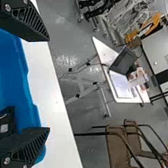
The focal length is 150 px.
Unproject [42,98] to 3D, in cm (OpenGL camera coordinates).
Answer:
(-12.6, -4.4, -49.0)

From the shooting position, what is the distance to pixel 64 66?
2.059m

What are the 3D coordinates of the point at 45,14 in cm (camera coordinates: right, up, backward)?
(-53.8, 97.3, -222.2)

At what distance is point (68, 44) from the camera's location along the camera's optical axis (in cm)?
241.1

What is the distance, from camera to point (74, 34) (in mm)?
2739

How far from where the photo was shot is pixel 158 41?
762.4 cm

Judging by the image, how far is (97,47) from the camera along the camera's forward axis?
1262mm

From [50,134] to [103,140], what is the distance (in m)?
1.717

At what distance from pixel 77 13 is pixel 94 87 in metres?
2.444

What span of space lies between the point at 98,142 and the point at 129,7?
13.597 ft

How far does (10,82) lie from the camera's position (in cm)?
39.1

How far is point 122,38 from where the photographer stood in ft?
18.698

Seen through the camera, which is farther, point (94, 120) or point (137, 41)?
point (137, 41)

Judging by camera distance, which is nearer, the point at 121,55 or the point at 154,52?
the point at 121,55

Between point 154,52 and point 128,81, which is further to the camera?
point 154,52

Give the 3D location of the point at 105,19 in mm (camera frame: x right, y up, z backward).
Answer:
(653, 1971, -4557)

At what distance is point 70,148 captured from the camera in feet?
1.613

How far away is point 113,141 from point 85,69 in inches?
55.72

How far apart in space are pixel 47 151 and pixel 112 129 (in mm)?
1125

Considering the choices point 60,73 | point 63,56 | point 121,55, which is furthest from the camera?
point 63,56

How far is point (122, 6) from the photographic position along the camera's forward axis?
4.896 meters

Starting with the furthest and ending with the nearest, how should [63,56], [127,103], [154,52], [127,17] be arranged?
[154,52] → [127,17] → [127,103] → [63,56]

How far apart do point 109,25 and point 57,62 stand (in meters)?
3.338
